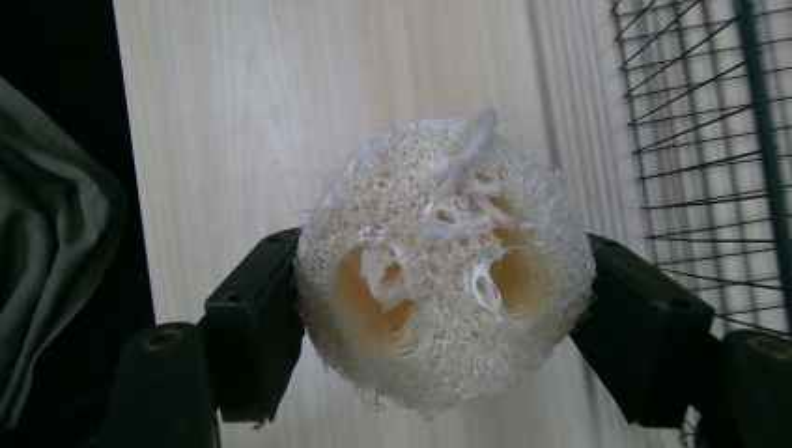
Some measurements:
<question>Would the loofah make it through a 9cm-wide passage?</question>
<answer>Yes.</answer>
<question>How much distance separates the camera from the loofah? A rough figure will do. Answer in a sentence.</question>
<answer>The depth is 7cm.</answer>
